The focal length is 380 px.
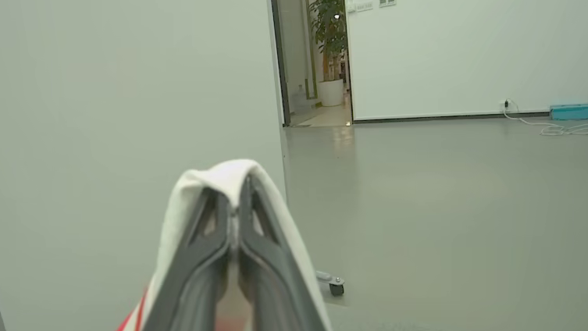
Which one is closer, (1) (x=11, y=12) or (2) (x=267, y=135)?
(1) (x=11, y=12)

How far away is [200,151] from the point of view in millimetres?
989

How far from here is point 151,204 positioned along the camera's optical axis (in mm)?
841

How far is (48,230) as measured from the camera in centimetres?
61.6

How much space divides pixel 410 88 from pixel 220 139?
2.883 meters

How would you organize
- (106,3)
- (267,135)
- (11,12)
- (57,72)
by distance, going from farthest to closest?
(267,135), (106,3), (57,72), (11,12)

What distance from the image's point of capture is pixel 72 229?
2.165ft

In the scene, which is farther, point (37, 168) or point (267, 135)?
point (267, 135)

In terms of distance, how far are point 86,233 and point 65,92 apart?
0.901 ft

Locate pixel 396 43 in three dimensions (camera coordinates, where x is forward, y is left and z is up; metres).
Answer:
(3.569, -0.871, 1.068)

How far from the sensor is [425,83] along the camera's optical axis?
3545mm

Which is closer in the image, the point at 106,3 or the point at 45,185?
the point at 45,185

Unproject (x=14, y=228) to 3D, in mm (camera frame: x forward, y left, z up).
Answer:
(562, 467, -107)

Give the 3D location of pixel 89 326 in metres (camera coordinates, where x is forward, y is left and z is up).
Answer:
(0.695, 0.404, -0.325)

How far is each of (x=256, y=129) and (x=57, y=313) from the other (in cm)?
77.3

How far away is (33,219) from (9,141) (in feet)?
0.468

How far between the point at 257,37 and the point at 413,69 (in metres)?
2.648

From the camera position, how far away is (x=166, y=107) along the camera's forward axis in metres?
0.872

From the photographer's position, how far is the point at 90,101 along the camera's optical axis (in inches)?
27.04

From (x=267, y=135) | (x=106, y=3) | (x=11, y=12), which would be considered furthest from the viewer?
(x=267, y=135)

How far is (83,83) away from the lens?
67.2 centimetres

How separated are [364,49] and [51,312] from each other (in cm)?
352.1

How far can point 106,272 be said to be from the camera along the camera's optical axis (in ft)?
2.401
